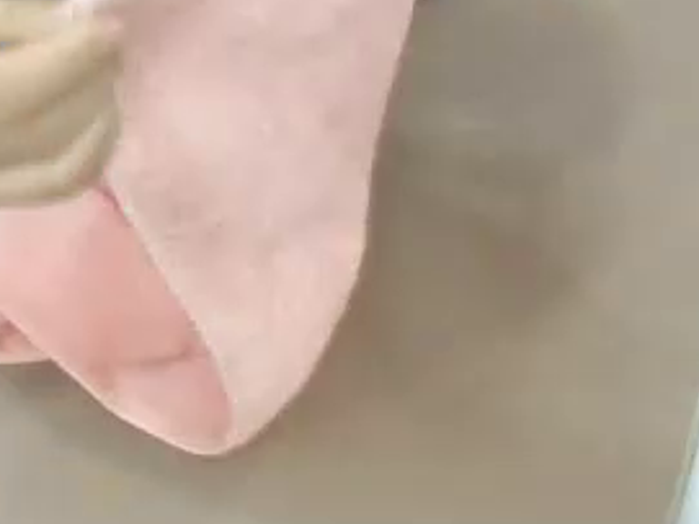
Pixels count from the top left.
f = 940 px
the surface at (447, 391) camera distance (cm): 66.0
farthest of the surface at (679, 114) and the surface at (527, 349): surface at (679, 114)
lens-to-surface at (19, 73) distance (cm): 31.0
depth order the surface at (535, 197) vs the surface at (524, 427) - farther: surface at (535, 197)
camera depth of the surface at (648, 231) (cm): 72.5
Euclidean distance the surface at (679, 114) to the surface at (447, 391) (cm): 34.4
the surface at (19, 73) to the surface at (535, 197) straight line (cm): 51.2
3D distance between the surface at (648, 231) and the surface at (524, 427) (cm): 20.2
